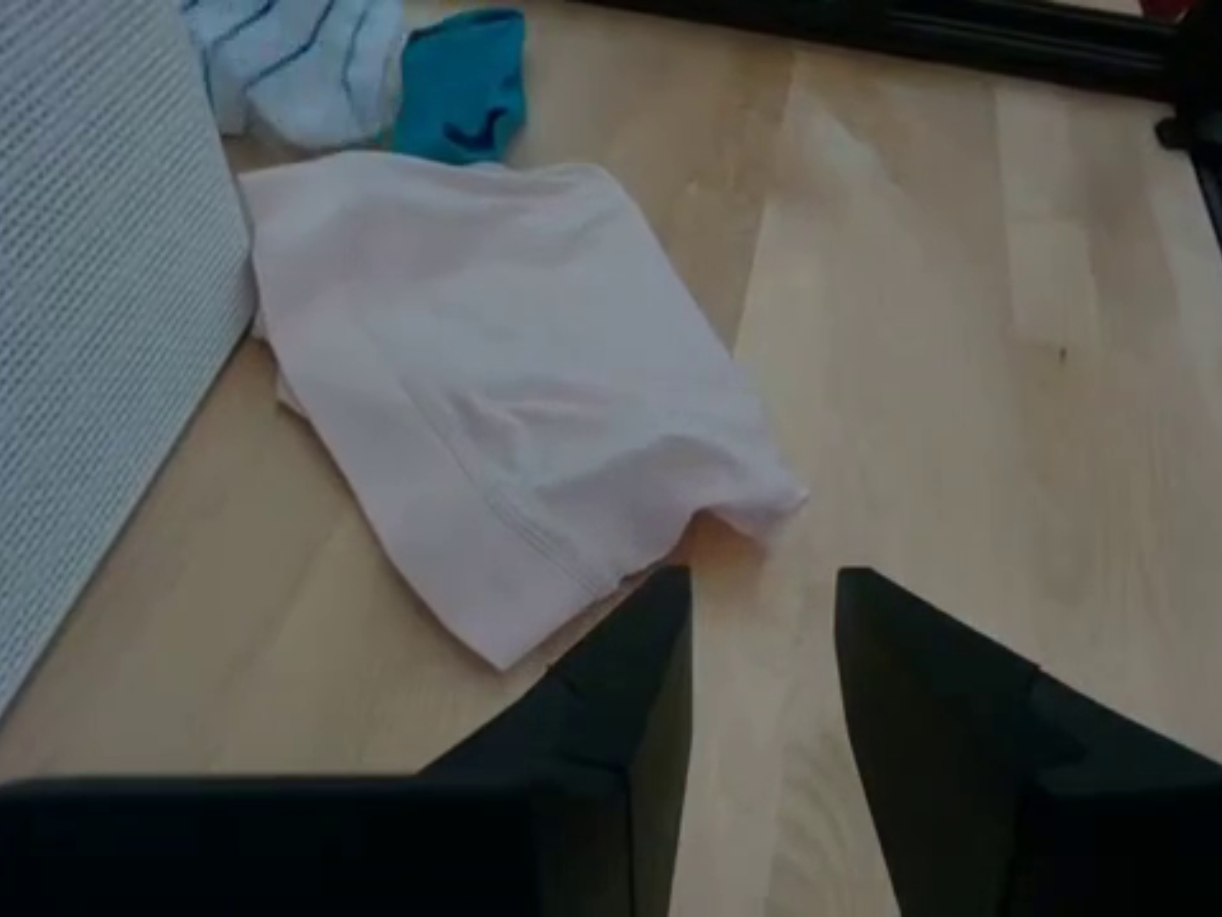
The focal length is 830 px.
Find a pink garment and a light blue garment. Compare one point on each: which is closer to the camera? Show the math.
Pink garment: at (520, 385), depth ≈ 31.9 cm
Light blue garment: at (464, 105), depth ≈ 44.1 cm
Compare the depths: 31.9 < 44.1
Closer: pink garment
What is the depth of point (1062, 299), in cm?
40.6
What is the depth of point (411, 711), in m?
0.26
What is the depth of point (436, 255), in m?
0.38
